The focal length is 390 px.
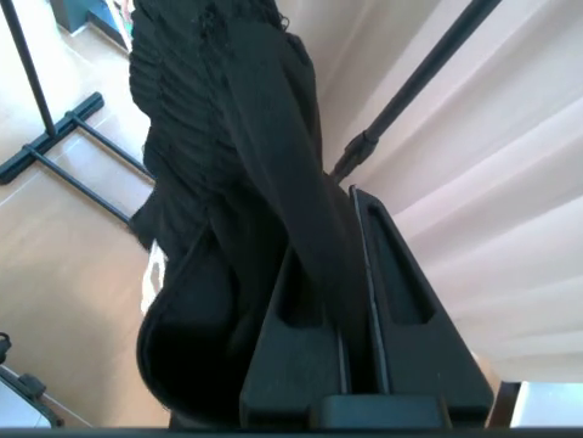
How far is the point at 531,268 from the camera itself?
2.788 ft

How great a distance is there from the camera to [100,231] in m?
1.14

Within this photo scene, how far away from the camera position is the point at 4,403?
0.75m

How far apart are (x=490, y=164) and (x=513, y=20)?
27.3 centimetres

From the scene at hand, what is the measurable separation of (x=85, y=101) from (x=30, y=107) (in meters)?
0.15

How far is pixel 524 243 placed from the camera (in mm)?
810

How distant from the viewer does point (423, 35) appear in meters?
0.62

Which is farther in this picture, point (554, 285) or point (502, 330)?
point (502, 330)

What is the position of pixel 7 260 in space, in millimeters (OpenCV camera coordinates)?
(-744, 110, 1040)

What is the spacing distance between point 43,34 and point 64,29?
0.237 feet

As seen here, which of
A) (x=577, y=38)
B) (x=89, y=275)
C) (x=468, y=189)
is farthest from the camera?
(x=89, y=275)

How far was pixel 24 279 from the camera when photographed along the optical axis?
3.405 feet

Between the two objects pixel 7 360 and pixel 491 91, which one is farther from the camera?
pixel 7 360

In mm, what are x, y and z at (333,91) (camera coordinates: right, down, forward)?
(92, -276, 839)

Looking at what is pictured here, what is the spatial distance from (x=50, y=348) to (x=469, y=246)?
1.08 meters

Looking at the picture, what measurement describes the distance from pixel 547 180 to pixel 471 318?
63.8 centimetres

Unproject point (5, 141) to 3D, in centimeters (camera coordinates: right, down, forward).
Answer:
(-81.9, -22.1, 113.4)

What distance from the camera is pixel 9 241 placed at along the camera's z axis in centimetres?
105.5

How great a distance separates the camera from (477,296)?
1.06m

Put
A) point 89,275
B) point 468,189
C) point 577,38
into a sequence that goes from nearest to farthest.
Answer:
point 577,38, point 468,189, point 89,275

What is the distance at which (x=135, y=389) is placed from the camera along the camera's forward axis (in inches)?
40.77

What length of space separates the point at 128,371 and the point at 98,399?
90 mm

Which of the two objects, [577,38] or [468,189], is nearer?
[577,38]
